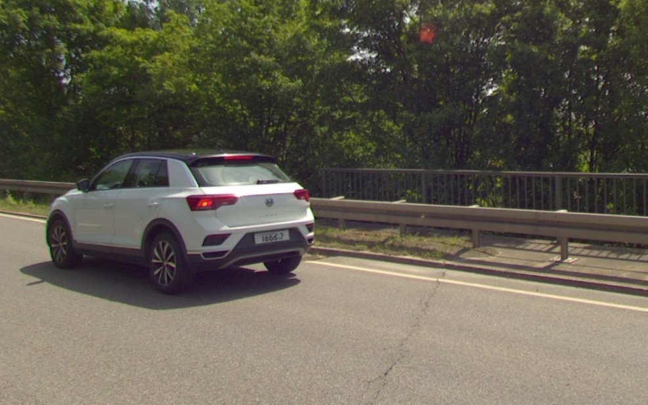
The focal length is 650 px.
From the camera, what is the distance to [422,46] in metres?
13.6

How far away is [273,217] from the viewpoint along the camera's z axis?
5.94 metres

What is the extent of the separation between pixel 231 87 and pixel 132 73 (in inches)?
161

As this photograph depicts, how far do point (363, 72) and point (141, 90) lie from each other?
1124cm

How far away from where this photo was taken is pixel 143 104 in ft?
73.9

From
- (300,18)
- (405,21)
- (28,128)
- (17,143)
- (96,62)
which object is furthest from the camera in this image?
(17,143)

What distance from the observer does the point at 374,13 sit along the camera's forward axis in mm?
13434

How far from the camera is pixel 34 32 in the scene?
25.3 metres

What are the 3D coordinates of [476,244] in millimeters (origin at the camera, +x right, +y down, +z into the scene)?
(2137, 572, 9029)

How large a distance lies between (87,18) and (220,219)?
983 inches

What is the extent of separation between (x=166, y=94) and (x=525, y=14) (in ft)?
37.2

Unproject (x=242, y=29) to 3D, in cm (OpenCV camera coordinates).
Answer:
(-222, -462, 1788)

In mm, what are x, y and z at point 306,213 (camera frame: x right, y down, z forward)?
(-146, 94, 5866)

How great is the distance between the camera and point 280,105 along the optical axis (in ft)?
59.1

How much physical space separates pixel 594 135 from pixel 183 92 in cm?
1290

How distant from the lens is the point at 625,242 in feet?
23.5

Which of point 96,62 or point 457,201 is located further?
point 96,62

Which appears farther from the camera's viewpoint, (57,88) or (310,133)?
(57,88)

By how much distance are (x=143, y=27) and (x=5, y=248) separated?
1483cm

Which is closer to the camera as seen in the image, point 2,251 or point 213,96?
point 2,251

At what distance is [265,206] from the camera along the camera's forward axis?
239 inches

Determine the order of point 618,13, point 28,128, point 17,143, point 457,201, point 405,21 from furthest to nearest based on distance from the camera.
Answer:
point 17,143, point 28,128, point 405,21, point 618,13, point 457,201

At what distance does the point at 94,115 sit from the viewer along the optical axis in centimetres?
2656
